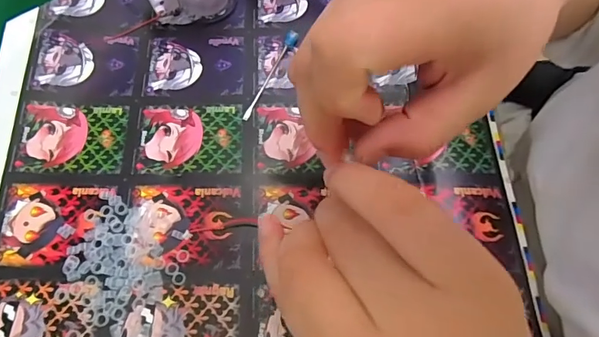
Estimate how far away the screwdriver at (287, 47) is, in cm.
35.2
